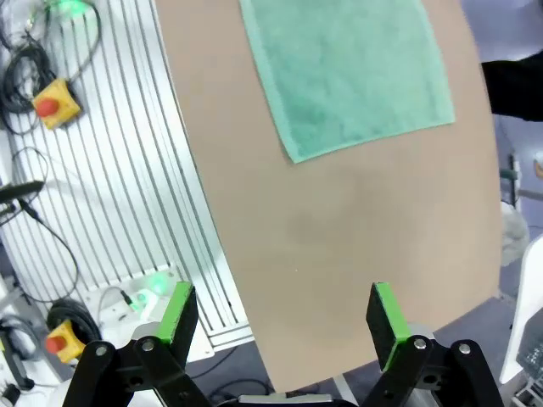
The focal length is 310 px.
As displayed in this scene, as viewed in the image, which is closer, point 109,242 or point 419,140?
point 419,140

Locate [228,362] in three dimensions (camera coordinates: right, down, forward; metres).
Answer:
(-0.244, 0.834, 1.534)

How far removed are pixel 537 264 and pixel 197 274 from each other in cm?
93.1

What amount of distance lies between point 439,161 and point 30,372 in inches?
42.91

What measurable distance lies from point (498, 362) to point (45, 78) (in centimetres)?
341.7

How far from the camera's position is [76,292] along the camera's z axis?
58.5 cm

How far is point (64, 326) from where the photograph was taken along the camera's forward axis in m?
0.545

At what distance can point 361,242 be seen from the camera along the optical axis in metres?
0.514

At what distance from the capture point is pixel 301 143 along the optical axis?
0.462 meters

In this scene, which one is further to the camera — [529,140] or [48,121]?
[529,140]

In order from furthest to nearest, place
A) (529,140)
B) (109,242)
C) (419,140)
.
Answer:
1. (529,140)
2. (109,242)
3. (419,140)

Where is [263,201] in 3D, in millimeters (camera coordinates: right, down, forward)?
(-15, -13, 472)

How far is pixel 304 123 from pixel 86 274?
547mm

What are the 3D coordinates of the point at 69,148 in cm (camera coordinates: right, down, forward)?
(-41.6, -12.5, 52.7)

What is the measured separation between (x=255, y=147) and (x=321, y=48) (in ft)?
0.632

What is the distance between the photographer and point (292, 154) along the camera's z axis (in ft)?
1.517

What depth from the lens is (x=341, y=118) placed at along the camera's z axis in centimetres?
46.5

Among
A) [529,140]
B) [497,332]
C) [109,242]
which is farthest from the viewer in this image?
[497,332]

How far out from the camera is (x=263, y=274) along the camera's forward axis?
1.627 feet

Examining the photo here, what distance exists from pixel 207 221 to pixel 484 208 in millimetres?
588

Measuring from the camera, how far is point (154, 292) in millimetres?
593

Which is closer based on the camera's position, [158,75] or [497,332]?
[158,75]

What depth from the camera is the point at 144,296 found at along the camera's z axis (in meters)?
0.581
